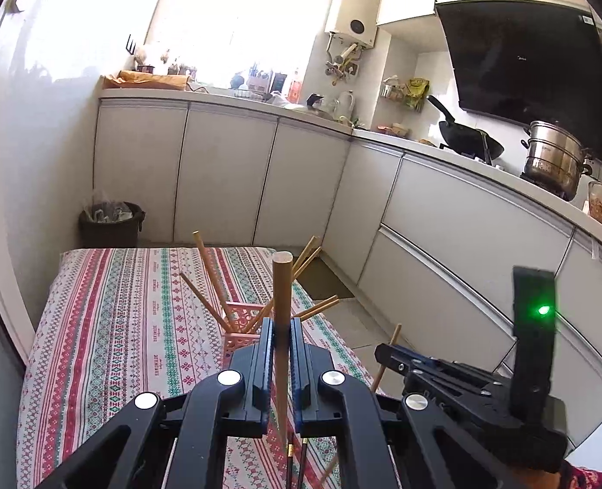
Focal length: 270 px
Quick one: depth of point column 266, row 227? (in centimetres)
~134.8 cm

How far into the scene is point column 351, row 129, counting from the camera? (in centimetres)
~125.7 cm

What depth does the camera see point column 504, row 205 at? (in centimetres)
~62.0 cm

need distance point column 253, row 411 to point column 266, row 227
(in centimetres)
~130.1 cm

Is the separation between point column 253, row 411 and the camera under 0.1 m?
Yes

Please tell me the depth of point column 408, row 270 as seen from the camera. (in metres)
~0.968 m

